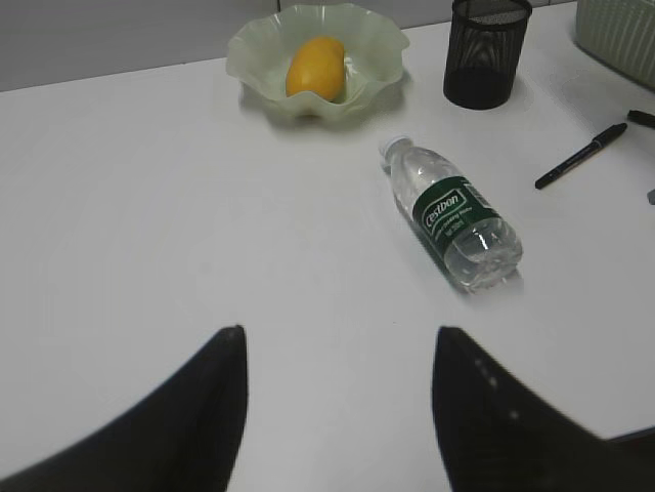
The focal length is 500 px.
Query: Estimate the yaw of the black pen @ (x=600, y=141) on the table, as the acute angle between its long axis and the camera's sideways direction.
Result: Around 36°.
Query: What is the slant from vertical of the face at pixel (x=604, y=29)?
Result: Around 8°.
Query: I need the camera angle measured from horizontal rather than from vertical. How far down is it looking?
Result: Around 50°.
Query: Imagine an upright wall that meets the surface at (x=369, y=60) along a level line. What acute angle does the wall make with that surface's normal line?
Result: Around 63°.
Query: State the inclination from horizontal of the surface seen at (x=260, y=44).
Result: Around 59°.
